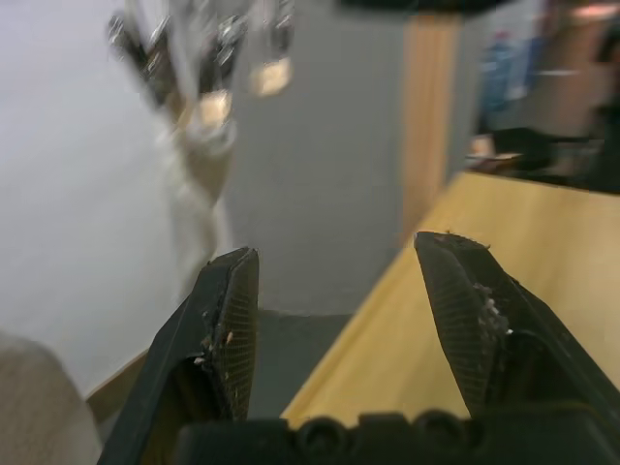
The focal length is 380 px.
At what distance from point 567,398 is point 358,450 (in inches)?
1.50

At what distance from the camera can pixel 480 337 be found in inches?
2.73

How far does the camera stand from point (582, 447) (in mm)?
52

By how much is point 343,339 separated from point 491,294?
0.28 m

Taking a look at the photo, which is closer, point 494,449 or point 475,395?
point 494,449

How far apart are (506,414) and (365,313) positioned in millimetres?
299

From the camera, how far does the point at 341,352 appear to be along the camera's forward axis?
0.32m

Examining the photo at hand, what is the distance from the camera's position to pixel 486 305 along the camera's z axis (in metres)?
0.07

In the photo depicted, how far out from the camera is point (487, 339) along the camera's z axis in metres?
0.07

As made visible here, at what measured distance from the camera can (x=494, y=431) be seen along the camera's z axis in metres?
0.06

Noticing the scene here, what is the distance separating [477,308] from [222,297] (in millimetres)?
47

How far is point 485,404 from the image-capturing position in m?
0.07

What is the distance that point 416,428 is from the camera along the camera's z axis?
0.193ft

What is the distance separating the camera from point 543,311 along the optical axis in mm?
70

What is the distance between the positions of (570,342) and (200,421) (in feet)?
0.22

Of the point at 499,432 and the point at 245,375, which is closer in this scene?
the point at 499,432

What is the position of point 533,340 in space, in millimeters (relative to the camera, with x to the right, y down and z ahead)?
(37, 19, 65)

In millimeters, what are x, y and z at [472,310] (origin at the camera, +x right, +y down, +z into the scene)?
(29, 15, 71)

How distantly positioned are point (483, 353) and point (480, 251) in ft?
0.08

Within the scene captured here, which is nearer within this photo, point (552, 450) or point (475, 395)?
point (552, 450)

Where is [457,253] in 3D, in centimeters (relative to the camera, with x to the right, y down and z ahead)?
(3.1, 0.5, 8.3)
